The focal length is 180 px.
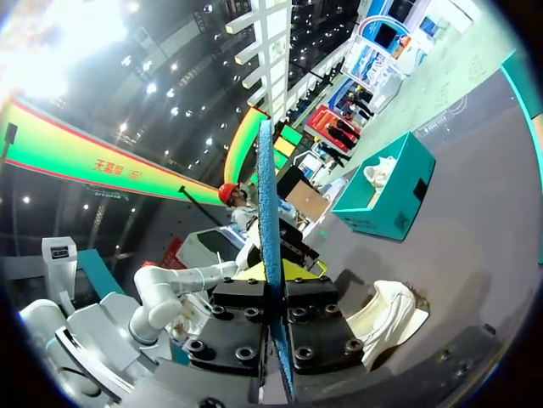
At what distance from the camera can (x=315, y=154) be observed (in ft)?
24.629

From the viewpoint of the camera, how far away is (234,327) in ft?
0.194

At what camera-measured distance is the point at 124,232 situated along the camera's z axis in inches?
202.80

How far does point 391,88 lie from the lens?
421.9cm

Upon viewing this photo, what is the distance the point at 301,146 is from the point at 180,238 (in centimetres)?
661.5

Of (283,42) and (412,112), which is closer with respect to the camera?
(412,112)

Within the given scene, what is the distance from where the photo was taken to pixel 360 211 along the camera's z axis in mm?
454

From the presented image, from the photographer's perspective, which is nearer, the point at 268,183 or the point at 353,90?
the point at 268,183

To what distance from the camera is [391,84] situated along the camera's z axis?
4.170 m

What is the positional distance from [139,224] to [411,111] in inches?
373.95

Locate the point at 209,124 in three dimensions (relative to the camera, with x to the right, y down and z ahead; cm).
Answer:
(-252.1, -269.8, 616.3)

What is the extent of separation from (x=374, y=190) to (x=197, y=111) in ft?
20.987

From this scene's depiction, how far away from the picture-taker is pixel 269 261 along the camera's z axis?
0.297 ft

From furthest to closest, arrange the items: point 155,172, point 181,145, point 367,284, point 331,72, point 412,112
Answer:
1. point 331,72
2. point 181,145
3. point 155,172
4. point 412,112
5. point 367,284

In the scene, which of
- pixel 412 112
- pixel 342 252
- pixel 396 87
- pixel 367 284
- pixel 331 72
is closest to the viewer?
pixel 367 284

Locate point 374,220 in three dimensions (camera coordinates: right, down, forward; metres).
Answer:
(0.268, 0.068, 0.430)

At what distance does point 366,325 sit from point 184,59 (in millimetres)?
6228

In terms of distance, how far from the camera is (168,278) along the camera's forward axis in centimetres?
47.5

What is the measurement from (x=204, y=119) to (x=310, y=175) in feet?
15.852

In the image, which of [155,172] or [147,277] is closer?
[147,277]

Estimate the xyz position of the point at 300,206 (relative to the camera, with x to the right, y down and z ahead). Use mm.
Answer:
(732, 331, 5142)

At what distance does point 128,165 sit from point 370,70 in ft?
29.434

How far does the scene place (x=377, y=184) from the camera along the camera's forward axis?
2.070 ft
